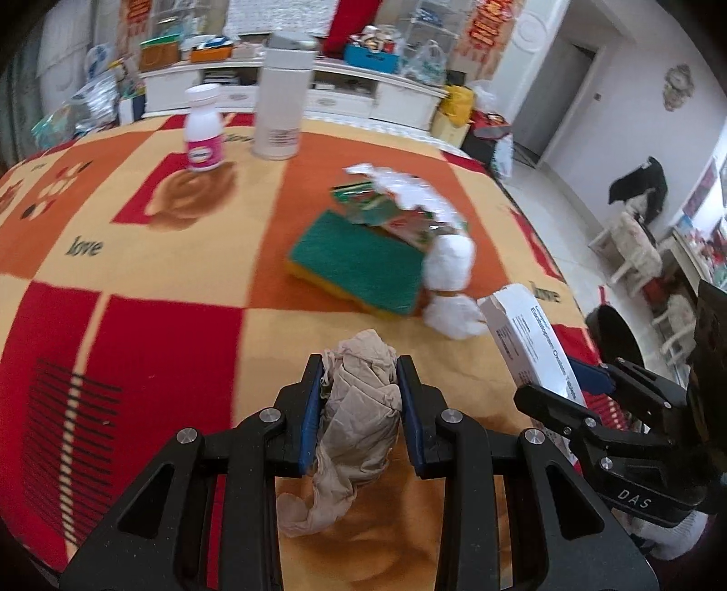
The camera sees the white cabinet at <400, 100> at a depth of 1.404 metres.
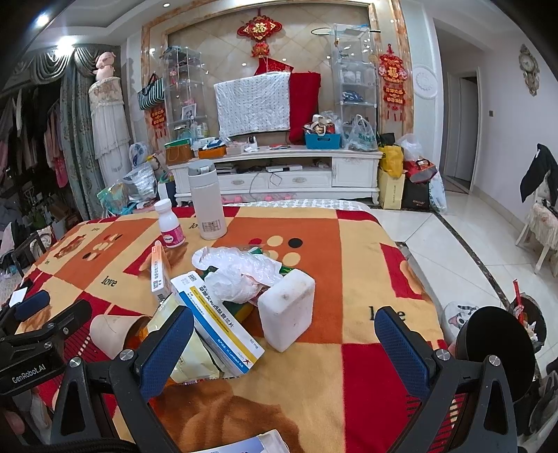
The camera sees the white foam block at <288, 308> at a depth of 0.188 metres.
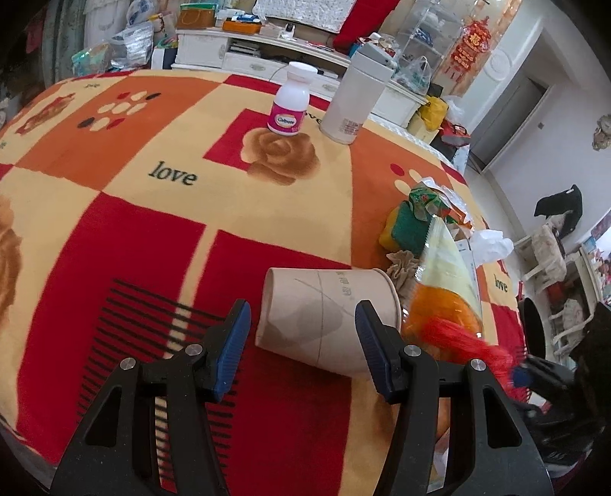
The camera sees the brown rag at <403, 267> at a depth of 0.216 metres.
